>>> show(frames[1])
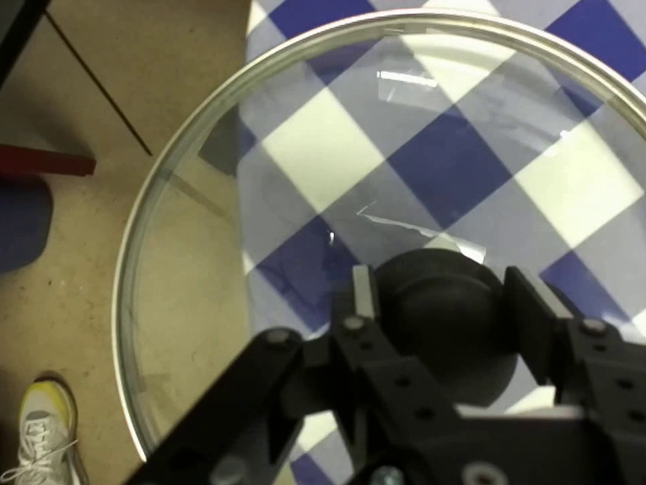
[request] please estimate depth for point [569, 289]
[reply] 23.3 cm.
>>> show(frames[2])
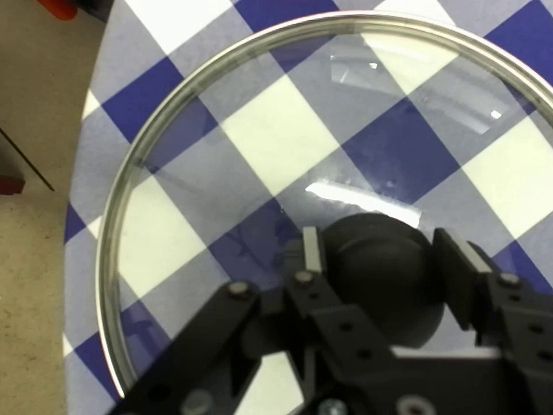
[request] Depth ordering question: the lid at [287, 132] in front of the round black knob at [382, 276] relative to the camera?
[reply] No.
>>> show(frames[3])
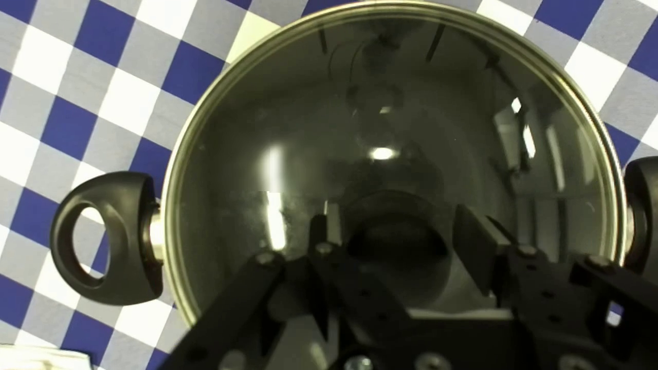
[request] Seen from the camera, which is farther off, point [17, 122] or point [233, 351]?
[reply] Point [17, 122].
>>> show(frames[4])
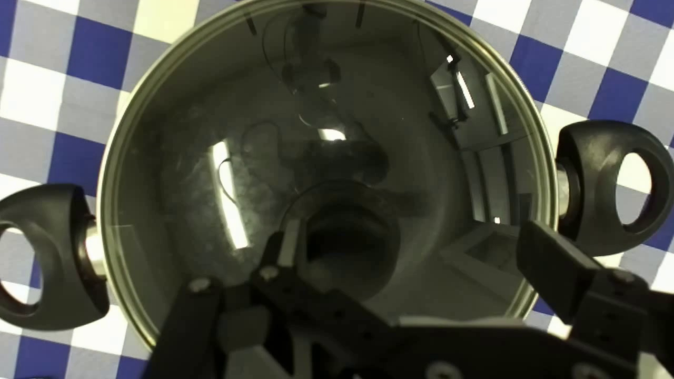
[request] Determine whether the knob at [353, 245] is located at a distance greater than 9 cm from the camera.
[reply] Yes.
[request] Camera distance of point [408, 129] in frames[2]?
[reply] 20.4 cm.
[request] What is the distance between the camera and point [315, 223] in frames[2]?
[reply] 20.7 cm.
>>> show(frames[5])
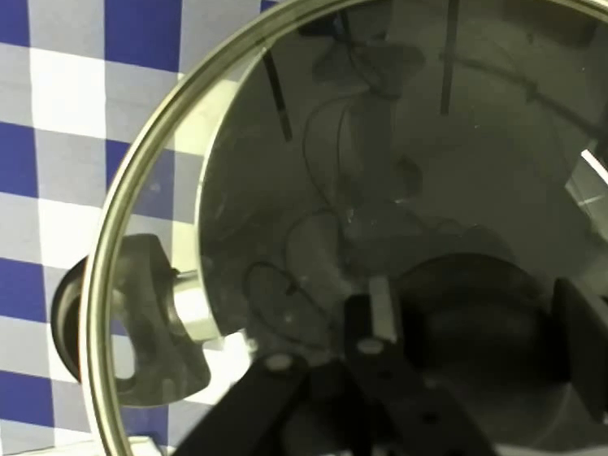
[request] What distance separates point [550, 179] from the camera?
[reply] 20.1 cm.
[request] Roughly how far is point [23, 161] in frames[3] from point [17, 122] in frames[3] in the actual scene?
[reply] 3.4 cm.
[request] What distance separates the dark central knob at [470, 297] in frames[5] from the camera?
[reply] 15.8 cm.
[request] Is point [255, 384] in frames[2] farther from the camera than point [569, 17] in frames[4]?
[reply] No.
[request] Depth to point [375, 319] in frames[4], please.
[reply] 8.9 cm.
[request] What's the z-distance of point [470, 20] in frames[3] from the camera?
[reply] 18.6 cm.
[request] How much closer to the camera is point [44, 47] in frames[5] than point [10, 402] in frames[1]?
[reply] 75.8 cm.
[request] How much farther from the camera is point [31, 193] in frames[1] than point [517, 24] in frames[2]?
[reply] 78.2 cm.
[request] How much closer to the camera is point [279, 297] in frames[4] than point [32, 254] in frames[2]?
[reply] 87.5 cm.
